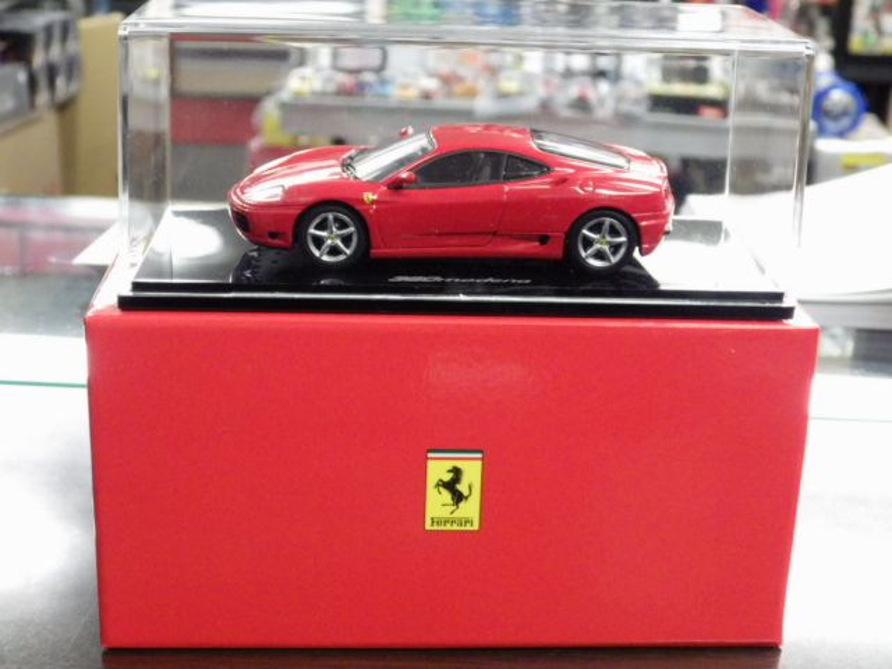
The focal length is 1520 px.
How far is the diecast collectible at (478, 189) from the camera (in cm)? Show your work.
Endpoints: (228, 194), (673, 203)
Real size ≈ 10.5 cm
Size in the image = √((673 − 228)² + (203 − 194)²) = 445 px
Distance from the camera = focal length × real size ÷ size in the image = 1520 × 10.5 ÷ 445 = 35.9 cm
